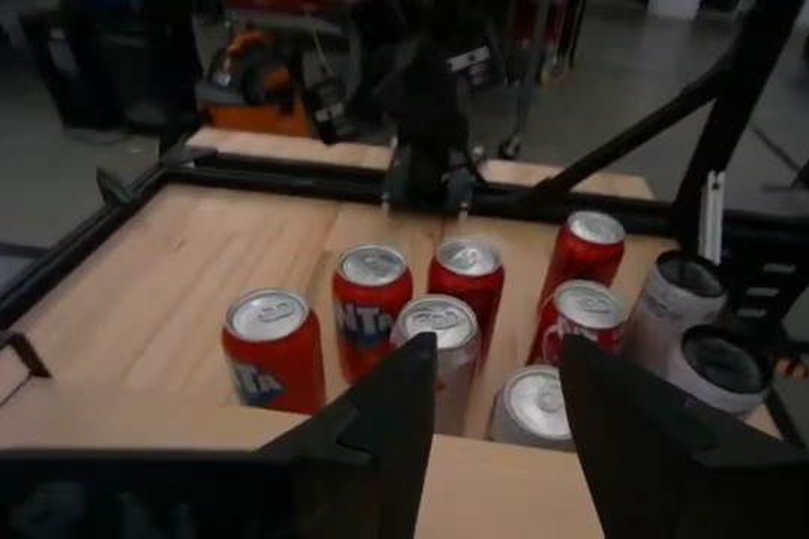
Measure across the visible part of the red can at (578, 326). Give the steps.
Physical size ≈ 6.1 cm
Endpoints: (539, 318), (621, 335)
Size in the image = √((621 - 539)² + (335 - 318)²) = 84 px
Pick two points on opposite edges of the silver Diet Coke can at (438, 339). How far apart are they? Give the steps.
Physical size ≈ 8.4 cm
Endpoints: (418, 298), (468, 400)
Size in the image = √((468 - 418)² + (400 - 298)²) = 114 px
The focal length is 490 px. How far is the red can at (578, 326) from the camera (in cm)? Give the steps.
Depth = focal length · physical size / size in the image = 490 · 6.1 / 84 = 35.6 cm
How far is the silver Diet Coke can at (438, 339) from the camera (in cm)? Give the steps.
Depth = focal length · physical size / size in the image = 490 · 8.4 / 114 = 36.1 cm
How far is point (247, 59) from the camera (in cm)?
207.4
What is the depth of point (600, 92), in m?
3.455
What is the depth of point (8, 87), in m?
2.999
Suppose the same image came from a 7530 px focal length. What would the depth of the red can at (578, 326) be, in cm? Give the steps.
Depth = focal length · physical size / size in the image = 7530 · 6.1 / 84 = 546.8 cm
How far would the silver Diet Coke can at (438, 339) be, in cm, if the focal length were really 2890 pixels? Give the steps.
Depth = focal length · physical size / size in the image = 2890 · 8.4 / 114 = 212.9 cm
